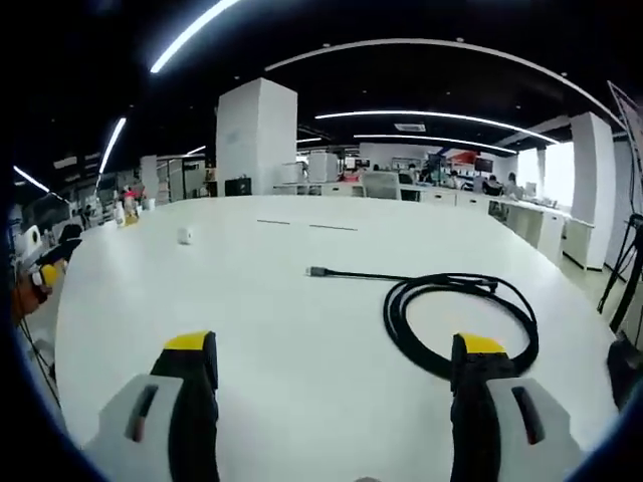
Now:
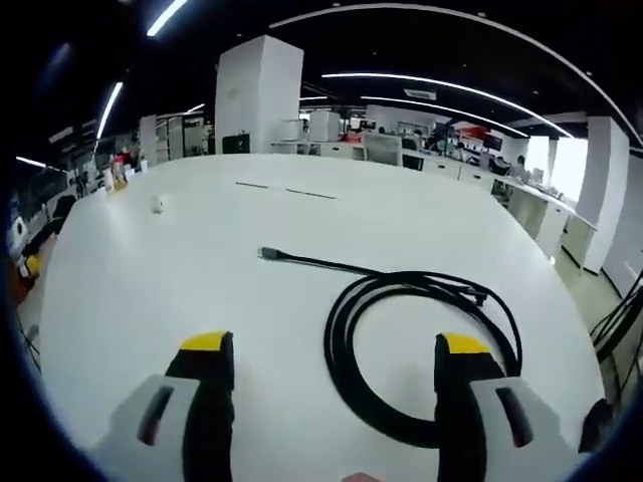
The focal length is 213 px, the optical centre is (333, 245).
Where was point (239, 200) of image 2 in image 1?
[267, 234]
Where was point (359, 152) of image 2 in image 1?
[358, 190]
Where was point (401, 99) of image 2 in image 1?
[392, 135]
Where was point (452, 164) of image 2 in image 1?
[447, 192]
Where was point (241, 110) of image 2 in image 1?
[242, 154]
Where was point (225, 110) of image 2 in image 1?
[226, 153]
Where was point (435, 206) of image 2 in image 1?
[441, 229]
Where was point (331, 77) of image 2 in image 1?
[324, 118]
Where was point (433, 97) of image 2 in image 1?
[423, 129]
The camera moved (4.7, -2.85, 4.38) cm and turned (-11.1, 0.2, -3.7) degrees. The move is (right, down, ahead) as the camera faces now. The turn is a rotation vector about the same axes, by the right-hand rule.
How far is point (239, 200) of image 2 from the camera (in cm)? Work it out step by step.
Same point in image 1: (267, 234)
Lens distortion: too large to triangulate
Estimated depth ≈ 39.2 cm
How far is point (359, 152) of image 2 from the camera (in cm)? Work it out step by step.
Same point in image 1: (358, 190)
Lens distortion: too large to triangulate
Estimated depth ≈ 221.4 cm
